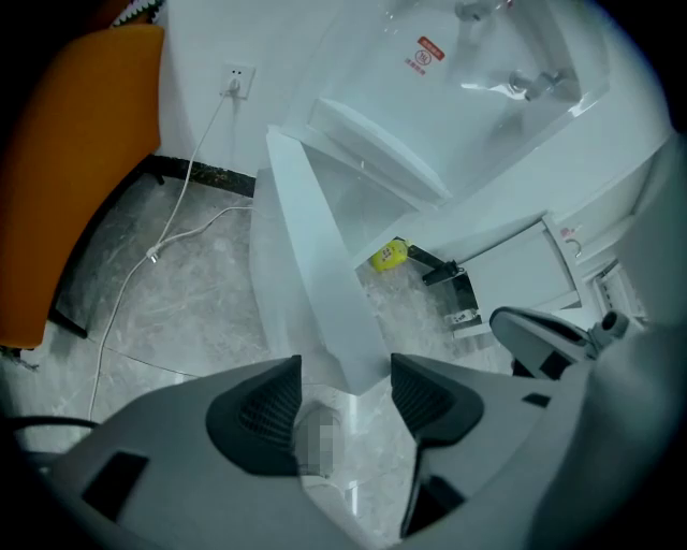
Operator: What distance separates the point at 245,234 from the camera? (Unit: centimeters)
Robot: The point at 245,234 is at a depth of 47.5 cm.
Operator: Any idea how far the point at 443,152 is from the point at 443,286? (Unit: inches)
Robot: The point at 443,286 lies at a distance from the point at 443,152 of about 42.0 in.
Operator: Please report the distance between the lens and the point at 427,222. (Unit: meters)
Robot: The estimated depth of the point at 427,222 from the camera is 0.682 m.
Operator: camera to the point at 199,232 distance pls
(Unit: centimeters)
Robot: The depth of the point at 199,232 is 39.4 cm.
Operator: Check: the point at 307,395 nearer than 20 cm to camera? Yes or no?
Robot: No
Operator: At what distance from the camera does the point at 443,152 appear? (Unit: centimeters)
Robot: The estimated depth of the point at 443,152 from the camera is 18.4 cm.
